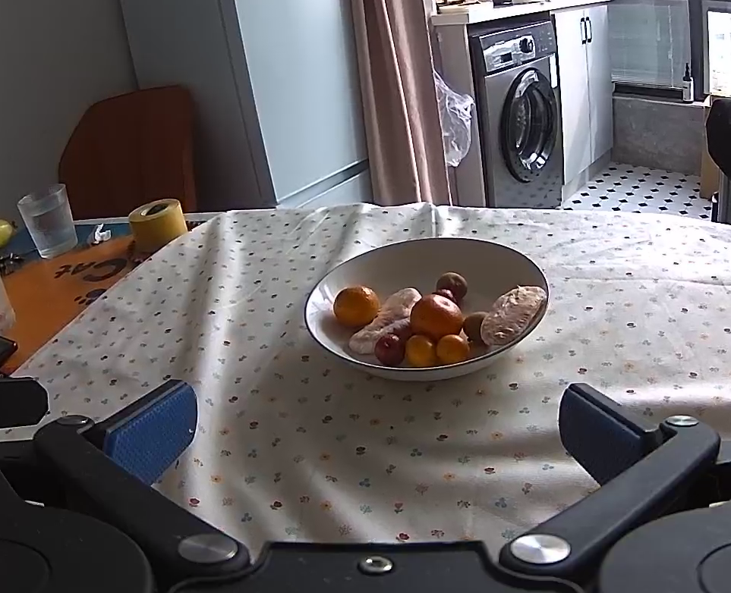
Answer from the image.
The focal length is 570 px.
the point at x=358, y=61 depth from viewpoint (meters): 1.37
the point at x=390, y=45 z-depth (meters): 1.35
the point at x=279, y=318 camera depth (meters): 0.55
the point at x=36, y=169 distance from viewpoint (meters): 1.33
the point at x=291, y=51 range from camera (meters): 1.22
